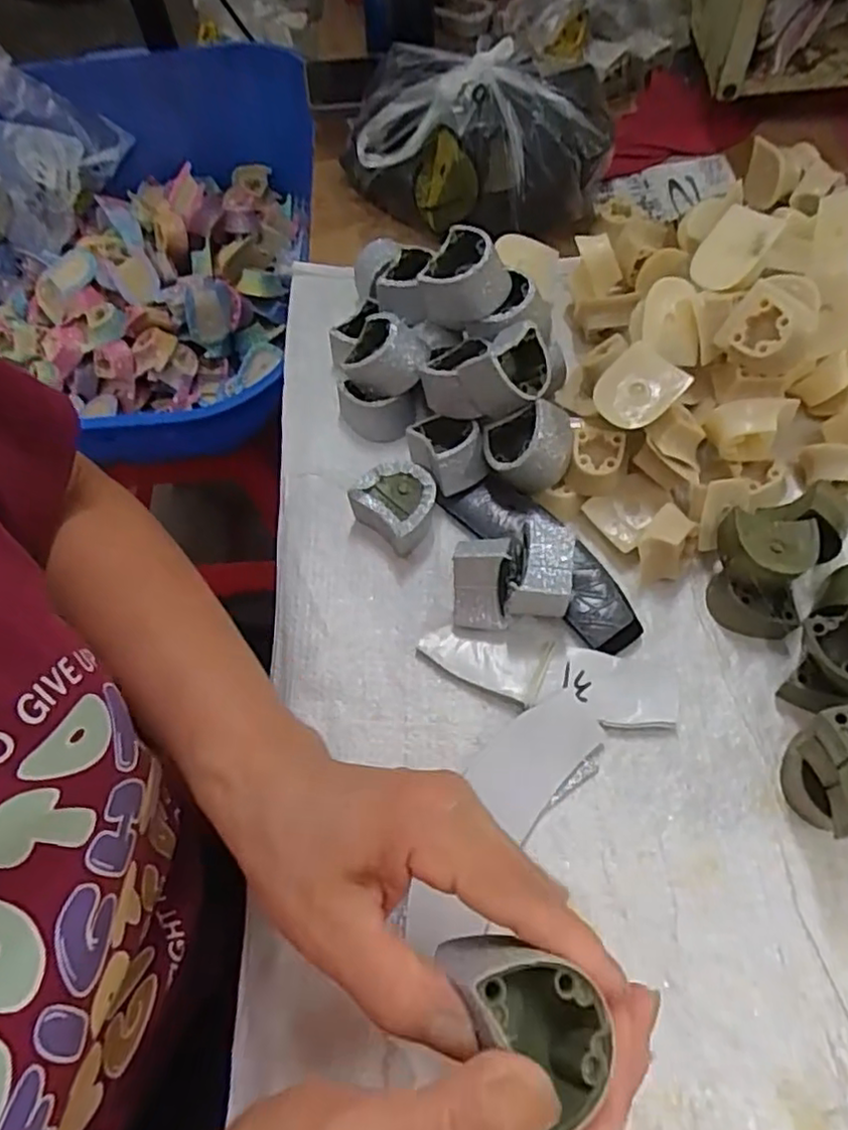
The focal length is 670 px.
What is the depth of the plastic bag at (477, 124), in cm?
53.6
